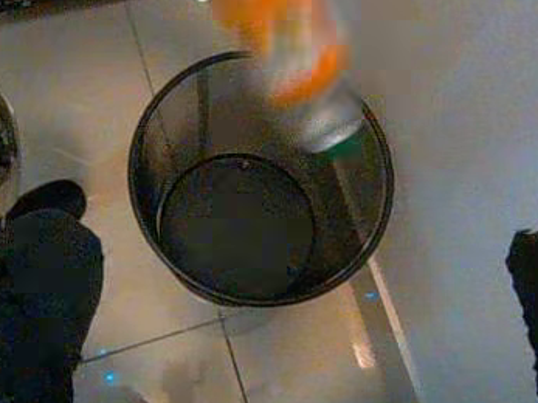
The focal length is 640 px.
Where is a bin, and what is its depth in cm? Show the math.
Pixel: (154, 140)
Endpoints: (131, 145), (386, 229)
Apparent span = √((386 − 131)² + (229 − 145)²) = 268 px
Real span ≈ 26.7 cm
Distance = focal length × real span / apparent span = 640 × 26.7 / 268 = 63.8 cm
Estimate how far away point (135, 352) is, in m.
0.736
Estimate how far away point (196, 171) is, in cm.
77.7
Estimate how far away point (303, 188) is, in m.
0.786
